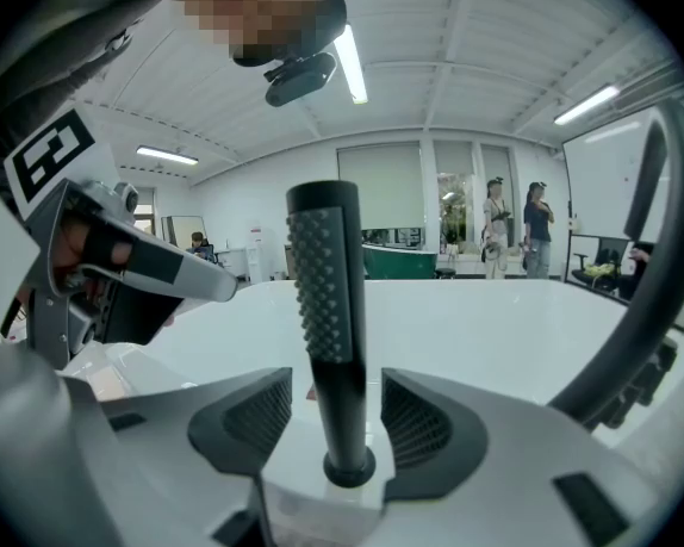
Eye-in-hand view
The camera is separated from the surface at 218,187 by 3.45 m.
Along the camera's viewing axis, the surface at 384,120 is 2.47 m out.
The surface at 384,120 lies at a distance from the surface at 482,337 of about 3.39 m.
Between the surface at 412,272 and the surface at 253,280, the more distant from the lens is the surface at 253,280.
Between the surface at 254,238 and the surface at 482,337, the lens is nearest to the surface at 482,337.
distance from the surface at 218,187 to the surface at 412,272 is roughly 4.45 m
